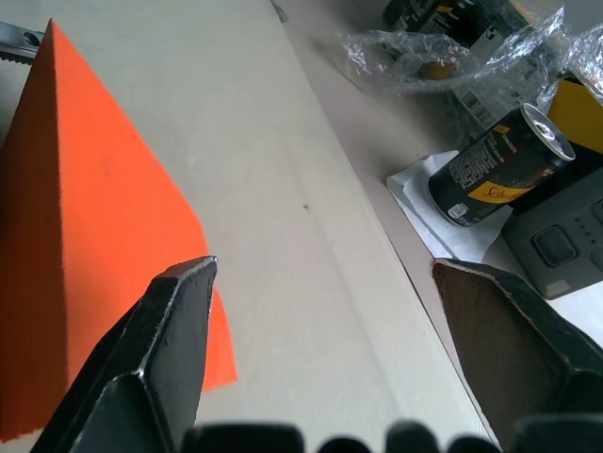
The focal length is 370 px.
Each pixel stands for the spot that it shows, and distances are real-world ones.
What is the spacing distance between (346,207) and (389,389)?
0.120 metres

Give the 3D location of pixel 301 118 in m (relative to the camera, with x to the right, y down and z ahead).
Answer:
(0.000, -0.081, 0.285)

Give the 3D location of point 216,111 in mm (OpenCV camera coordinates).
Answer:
(-54, -71, 234)

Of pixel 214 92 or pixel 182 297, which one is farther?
pixel 214 92

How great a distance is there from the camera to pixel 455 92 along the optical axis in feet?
1.197

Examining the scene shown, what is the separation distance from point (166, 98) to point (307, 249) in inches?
4.80

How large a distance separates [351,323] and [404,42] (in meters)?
0.294

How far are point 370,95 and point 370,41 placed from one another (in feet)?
0.189

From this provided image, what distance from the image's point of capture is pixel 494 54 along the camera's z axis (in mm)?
336

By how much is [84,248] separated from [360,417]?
0.478 feet

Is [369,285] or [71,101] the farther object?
[369,285]

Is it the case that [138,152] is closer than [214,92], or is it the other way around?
[138,152]

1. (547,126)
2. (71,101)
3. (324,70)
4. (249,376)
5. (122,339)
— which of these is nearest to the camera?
(122,339)

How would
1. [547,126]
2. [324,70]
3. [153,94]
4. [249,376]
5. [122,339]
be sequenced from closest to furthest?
[122,339] → [249,376] → [153,94] → [547,126] → [324,70]

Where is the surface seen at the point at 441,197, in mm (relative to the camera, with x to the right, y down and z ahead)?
(118, -22, 310)

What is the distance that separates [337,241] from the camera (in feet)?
0.776

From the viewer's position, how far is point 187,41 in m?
0.254

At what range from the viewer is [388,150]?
1.079 ft

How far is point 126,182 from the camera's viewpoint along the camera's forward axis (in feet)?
0.444

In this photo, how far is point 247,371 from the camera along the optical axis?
0.526 feet

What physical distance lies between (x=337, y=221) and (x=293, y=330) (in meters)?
0.088

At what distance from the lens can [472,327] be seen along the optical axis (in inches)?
3.34

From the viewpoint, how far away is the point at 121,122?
0.490ft
